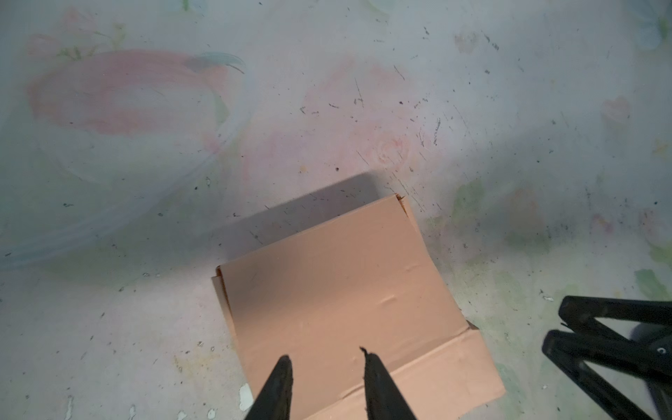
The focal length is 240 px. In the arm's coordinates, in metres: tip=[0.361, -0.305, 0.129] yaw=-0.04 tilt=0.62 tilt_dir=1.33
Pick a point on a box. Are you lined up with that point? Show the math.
Box: pixel (341, 287)
Where the gripper would land if lowered straight down: (315, 320)
Offset right in the image ≈ 0.018 m
Offset up in the image ≈ 0.019 m
Image right, in the arm's axes = (cos(yaw), sin(yaw)) = (cos(-0.04), sin(-0.04)) = (0.999, -0.040)
Image up, in the arm's axes = (-sin(yaw), cos(yaw)) = (0.040, 0.999)
Move = offset right * image right + offset up * image up = 0.018 * (0.999, -0.040) + 0.019 * (0.040, 0.999) = (0.019, 0.018) m
New position = tip + move = (0.361, -0.305) + (0.019, 0.018) = (0.380, -0.287) m
Length of the move = sqrt(0.019^2 + 0.018^2) = 0.026 m
Lined up (within 0.02 m)? 0.026 >= 0.02, so no
